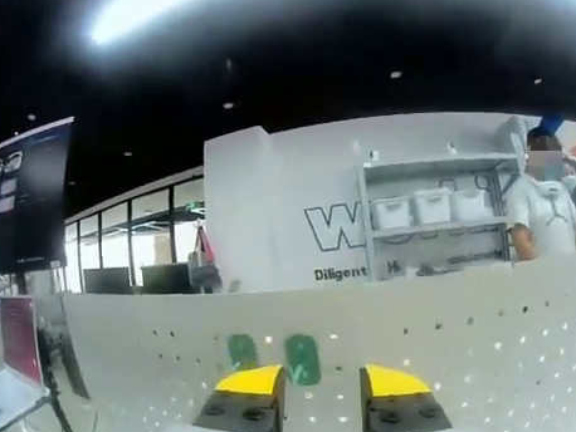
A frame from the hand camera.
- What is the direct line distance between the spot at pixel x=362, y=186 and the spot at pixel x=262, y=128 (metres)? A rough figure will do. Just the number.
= 1.5
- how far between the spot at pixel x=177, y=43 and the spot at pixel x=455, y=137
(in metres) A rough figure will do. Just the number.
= 2.8
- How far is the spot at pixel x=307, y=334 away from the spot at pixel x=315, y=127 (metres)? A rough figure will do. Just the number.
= 2.9
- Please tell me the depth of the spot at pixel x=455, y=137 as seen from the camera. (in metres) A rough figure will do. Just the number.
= 2.4
